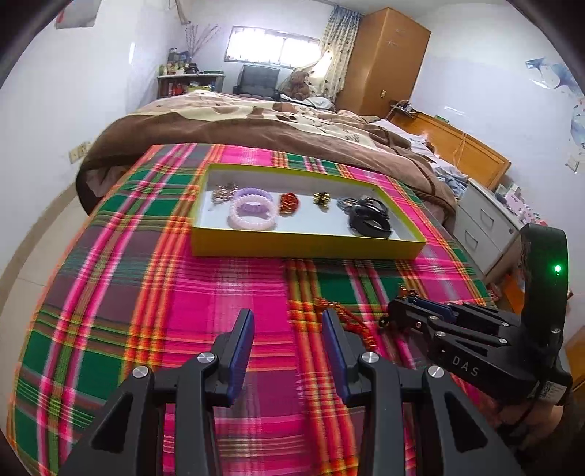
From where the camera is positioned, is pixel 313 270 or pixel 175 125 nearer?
pixel 313 270

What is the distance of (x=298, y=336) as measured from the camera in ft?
0.55

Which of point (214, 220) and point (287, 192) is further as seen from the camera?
point (287, 192)

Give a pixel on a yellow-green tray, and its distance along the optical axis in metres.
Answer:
(307, 248), 0.220 metres

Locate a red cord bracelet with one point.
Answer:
(351, 321)

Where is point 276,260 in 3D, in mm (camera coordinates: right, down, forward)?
(-13, 4, 221)

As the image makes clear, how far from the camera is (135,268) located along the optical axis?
17.0 centimetres

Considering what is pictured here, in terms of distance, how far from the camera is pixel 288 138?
0.75 m

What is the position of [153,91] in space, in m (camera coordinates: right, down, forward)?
(-1.505, -1.810, 1.618)

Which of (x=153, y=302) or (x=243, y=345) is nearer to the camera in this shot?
(x=243, y=345)

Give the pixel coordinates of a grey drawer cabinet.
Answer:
[486, 227]

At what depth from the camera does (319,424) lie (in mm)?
119

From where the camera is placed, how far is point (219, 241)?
191 millimetres

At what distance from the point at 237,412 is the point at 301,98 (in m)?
2.87

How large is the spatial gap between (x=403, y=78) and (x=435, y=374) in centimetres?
271.5

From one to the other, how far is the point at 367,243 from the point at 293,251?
0.264 ft

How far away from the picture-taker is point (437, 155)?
4.622 ft

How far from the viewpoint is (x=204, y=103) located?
2.862 feet

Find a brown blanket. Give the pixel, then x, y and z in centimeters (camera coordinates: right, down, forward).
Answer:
(256,123), at (-13.5, -52.9, 78.2)

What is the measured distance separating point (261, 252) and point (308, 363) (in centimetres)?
10.9

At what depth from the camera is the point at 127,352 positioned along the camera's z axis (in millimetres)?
119
